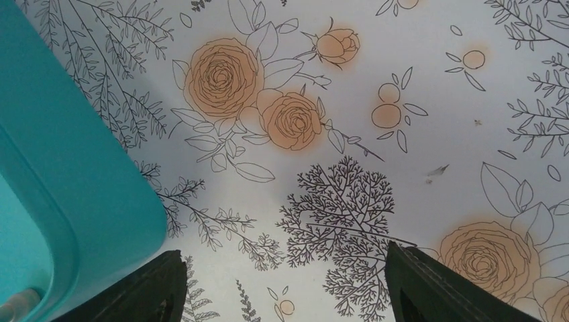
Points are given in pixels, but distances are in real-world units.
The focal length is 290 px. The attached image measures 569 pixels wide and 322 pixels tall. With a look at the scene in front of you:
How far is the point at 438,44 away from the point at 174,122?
12.9 centimetres

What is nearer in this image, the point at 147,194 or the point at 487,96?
the point at 487,96

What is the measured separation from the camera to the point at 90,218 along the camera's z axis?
109 millimetres

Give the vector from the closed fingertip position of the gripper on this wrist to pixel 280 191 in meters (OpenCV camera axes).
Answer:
(-0.004, -0.021, 0.044)

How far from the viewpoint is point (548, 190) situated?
0.118m

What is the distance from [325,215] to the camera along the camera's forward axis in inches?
5.33

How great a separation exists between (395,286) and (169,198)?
114mm

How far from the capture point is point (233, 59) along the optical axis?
140mm

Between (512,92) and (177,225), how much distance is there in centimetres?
16.6

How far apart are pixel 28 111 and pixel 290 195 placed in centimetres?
11.5

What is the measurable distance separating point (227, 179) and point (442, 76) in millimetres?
109

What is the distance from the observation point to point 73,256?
9.8 centimetres

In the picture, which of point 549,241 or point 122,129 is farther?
point 122,129

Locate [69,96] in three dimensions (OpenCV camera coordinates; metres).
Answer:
(-0.110, -0.034, 0.145)

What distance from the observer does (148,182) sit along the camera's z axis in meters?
0.151

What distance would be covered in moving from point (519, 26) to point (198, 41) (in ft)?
0.466

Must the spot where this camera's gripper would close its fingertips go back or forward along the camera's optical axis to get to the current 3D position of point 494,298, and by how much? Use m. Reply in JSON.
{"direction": "back", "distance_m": 0.035}

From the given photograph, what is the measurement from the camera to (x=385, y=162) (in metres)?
0.130

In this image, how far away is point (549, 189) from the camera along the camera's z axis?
0.388ft

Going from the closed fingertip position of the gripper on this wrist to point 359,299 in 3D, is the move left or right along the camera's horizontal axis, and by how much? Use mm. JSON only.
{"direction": "right", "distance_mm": 33}

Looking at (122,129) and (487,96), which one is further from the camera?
(122,129)

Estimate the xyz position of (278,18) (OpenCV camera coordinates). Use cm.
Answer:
(-0.3, -6.9, 13.6)

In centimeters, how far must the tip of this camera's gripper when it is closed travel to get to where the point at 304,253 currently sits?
4.4

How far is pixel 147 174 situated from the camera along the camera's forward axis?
0.151 metres

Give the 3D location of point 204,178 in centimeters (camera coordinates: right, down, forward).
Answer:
(-4.1, 0.8, 14.6)
